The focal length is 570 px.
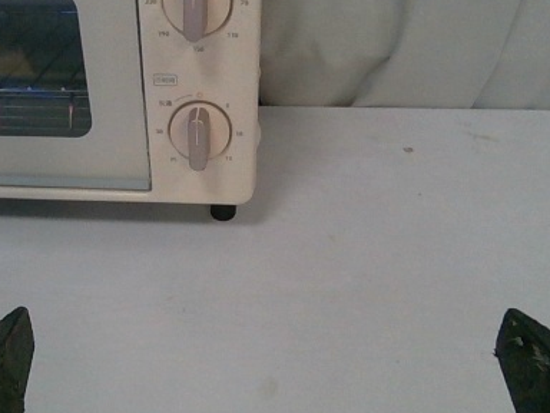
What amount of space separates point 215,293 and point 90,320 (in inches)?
2.84

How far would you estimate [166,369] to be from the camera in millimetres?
282

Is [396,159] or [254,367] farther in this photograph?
[396,159]

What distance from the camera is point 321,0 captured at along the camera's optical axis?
49.9cm

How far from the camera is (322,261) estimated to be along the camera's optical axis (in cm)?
36.3

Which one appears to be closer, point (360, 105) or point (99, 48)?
point (99, 48)

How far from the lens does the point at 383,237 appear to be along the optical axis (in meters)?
0.390

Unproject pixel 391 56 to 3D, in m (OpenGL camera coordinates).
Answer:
(0.105, 0.137, -0.533)

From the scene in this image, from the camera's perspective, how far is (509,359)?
102 millimetres

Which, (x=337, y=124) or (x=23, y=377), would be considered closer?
(x=23, y=377)

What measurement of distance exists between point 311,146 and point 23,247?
0.249 metres

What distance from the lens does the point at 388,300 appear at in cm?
33.7

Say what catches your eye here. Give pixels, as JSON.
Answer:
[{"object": "oven", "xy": [7, 45]}]

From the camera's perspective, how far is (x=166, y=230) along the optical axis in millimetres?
379

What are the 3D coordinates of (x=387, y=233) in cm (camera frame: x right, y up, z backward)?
(7.4, -1.7, -39.3)

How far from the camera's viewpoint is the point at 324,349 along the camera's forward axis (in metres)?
0.302

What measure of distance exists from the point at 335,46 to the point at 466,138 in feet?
0.460

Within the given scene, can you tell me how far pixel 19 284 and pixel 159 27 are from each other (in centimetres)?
17.0
